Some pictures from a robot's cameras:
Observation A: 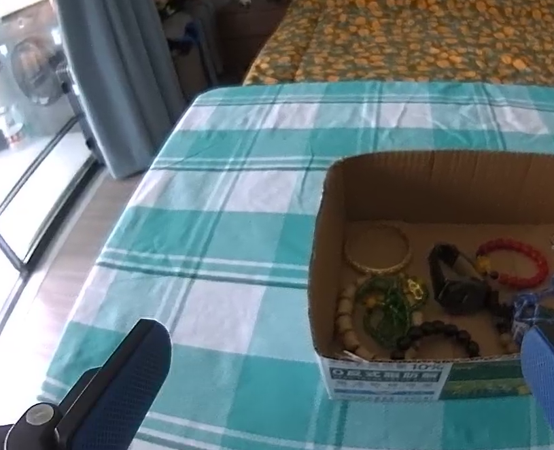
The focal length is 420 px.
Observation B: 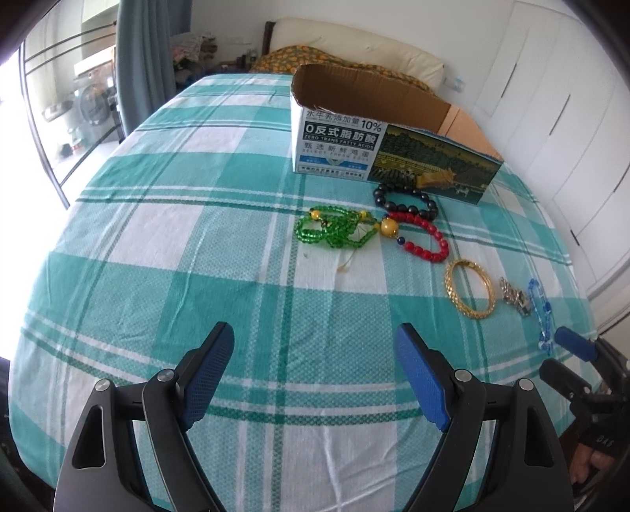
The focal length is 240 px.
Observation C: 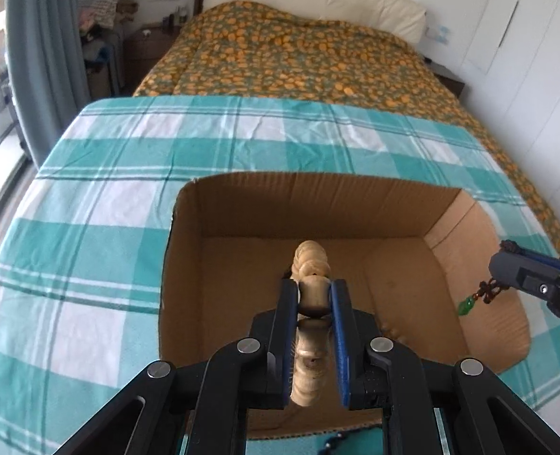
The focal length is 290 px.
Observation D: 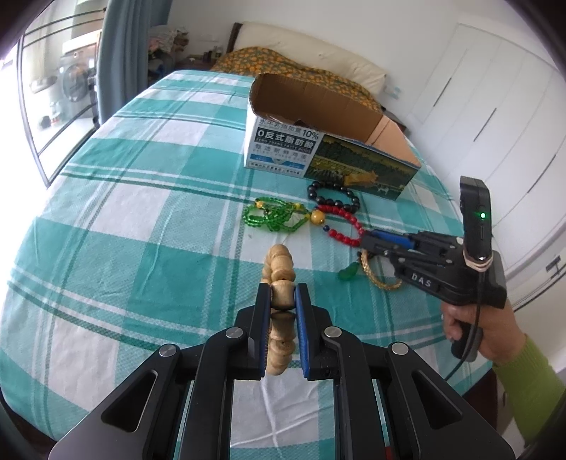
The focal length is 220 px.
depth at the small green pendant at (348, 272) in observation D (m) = 0.2
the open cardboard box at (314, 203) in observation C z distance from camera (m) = 0.3
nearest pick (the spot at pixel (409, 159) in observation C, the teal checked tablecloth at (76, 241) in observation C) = teal checked tablecloth at (76, 241) in observation C
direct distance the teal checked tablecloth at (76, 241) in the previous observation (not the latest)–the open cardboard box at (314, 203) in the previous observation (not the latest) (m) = 0.3
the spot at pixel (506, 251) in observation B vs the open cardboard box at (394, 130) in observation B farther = spot at pixel (506, 251) in observation B
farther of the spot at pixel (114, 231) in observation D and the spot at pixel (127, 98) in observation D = spot at pixel (127, 98) in observation D
